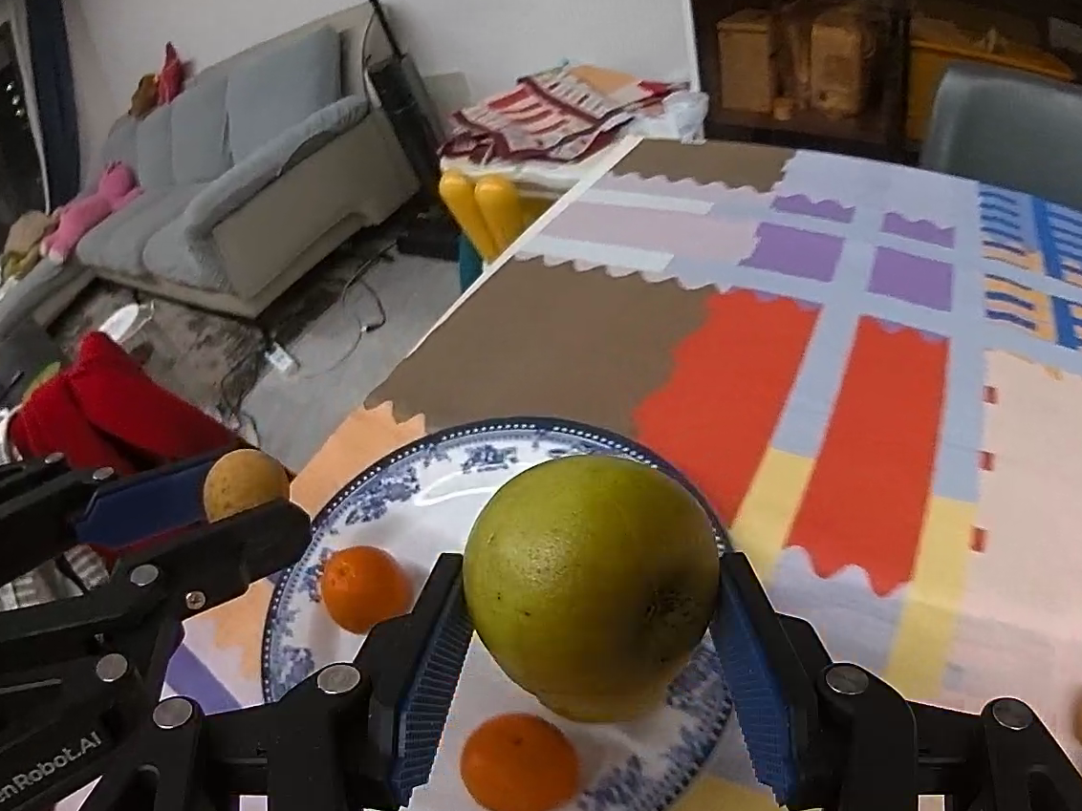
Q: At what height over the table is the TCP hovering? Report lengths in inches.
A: Approximately 4.5 inches
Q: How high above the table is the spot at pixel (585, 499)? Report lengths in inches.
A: Approximately 6.0 inches
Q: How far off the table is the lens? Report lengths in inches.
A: Approximately 9.1 inches
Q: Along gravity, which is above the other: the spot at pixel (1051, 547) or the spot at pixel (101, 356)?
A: The spot at pixel (101, 356)
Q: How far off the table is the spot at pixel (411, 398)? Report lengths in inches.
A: Approximately 0.0 inches
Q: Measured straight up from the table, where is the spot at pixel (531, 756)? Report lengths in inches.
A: Approximately 1.3 inches
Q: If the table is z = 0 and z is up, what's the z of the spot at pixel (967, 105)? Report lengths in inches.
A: Approximately 2.3 inches
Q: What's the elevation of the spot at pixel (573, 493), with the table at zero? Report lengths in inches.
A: Approximately 6.0 inches
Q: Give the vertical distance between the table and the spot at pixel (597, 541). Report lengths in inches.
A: Approximately 6.0 inches
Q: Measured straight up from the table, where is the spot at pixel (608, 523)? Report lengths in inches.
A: Approximately 6.0 inches
